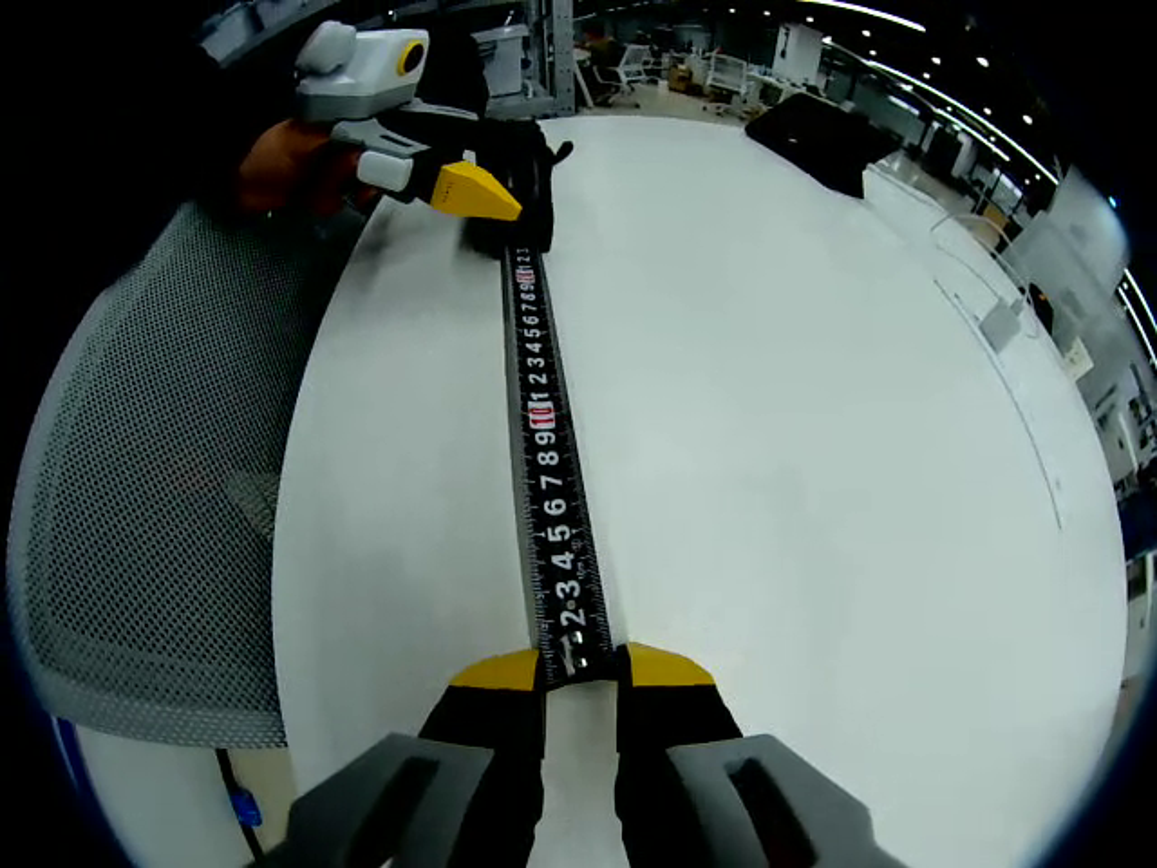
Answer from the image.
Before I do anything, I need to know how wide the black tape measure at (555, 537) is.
2.3 cm
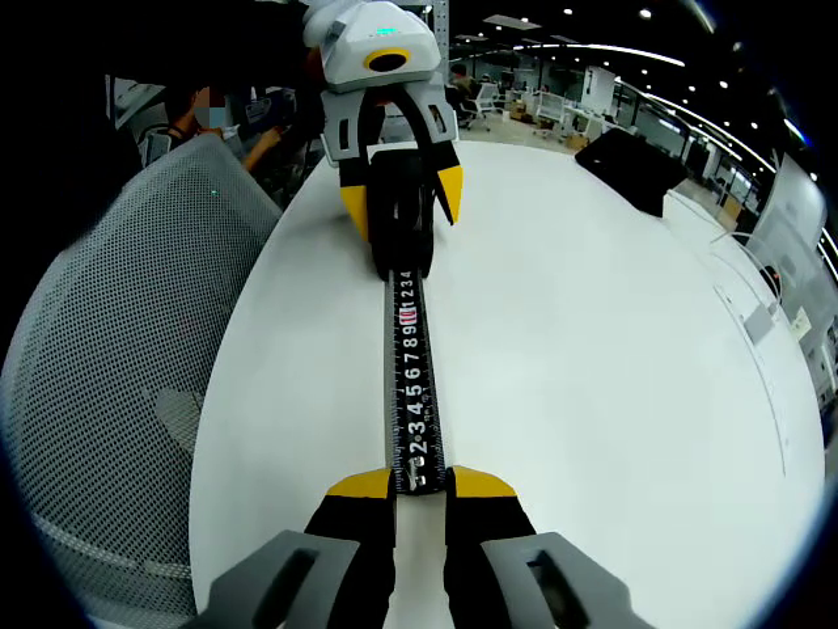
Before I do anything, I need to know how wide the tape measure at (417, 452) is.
2.3 cm
